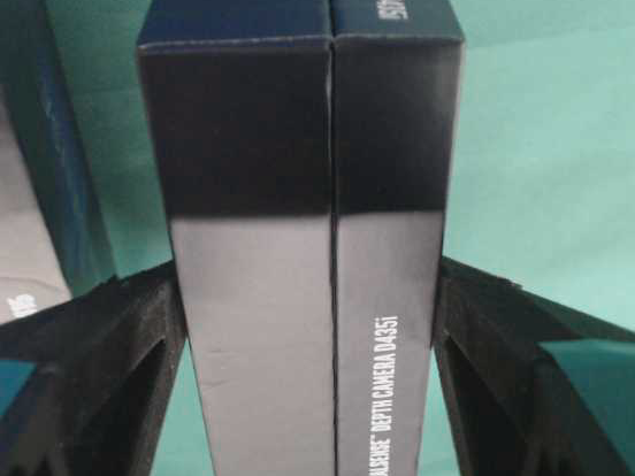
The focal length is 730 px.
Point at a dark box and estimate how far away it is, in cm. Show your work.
Location: (303, 202)
Edge pixels: (171, 233), (443, 233)
Size in pixels = 443 - 171 = 272 px
Actual size ~ 5.1 cm
Distance = focal length * actual size / size in pixels = 730 * 5.1 / 272 = 13.7 cm
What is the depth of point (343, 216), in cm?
13.6
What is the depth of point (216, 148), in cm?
12.5
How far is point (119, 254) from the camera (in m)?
0.26
